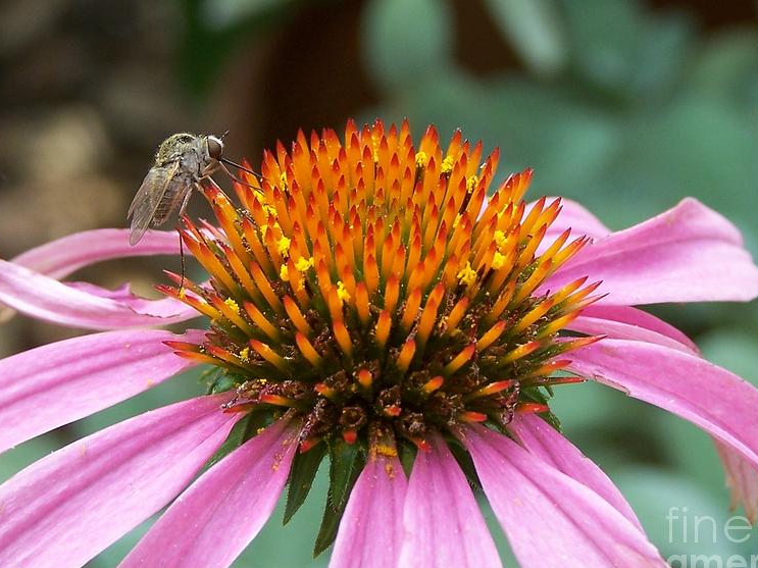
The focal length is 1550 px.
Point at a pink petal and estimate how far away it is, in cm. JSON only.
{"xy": [711, 414], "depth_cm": 12.4}
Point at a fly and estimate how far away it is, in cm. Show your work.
Location: (177, 178)
Endpoints: (131, 223), (223, 135)
Size in the image = sqrt((223 - 131)^2 + (223 - 135)^2) = 127 px
Physical size: about 1.1 cm
Depth = focal length * physical size / size in the image = 1550 * 1.1 / 127 = 13.4 cm
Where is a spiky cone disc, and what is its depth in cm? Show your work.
Location: (382, 287)
Endpoints: (173, 277), (590, 302)
Size in the image = sqrt((590 - 173)^2 + (302 - 277)^2) = 418 px
Physical size: about 3.4 cm
Depth = focal length * physical size / size in the image = 1550 * 3.4 / 418 = 12.6 cm
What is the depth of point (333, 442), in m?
0.12
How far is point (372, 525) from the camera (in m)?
0.11
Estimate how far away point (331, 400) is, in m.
0.12
